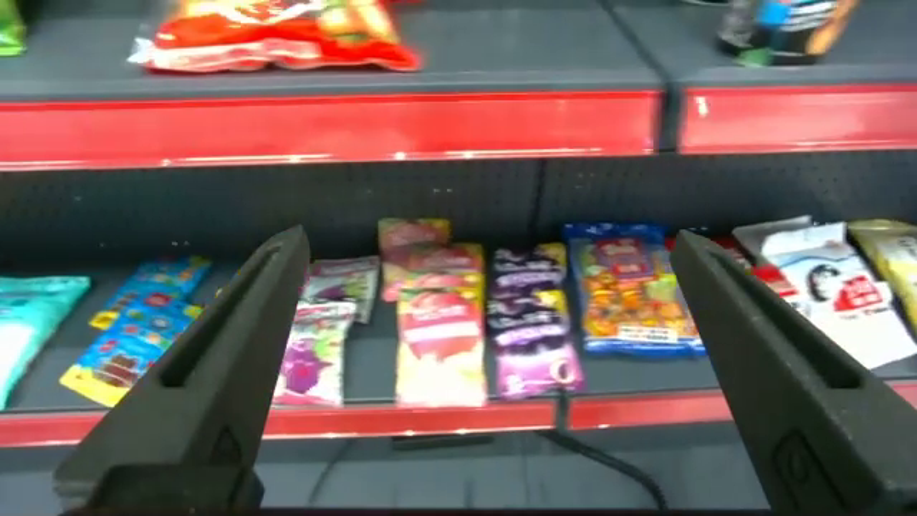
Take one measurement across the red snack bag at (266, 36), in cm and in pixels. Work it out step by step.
Physical size: about 16.4 cm
Opposite edges: (152, 36), (397, 36)
Apparent size = 397 - 152 = 245 px
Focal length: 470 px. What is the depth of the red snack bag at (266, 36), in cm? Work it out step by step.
Distance = focal length * physical size / apparent size = 470 * 16.4 / 245 = 31.5 cm
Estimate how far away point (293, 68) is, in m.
0.307
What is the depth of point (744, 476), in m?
0.927
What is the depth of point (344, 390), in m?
0.606
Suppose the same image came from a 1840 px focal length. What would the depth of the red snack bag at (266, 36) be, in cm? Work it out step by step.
Distance = focal length * physical size / apparent size = 1840 * 16.4 / 245 = 123.2 cm
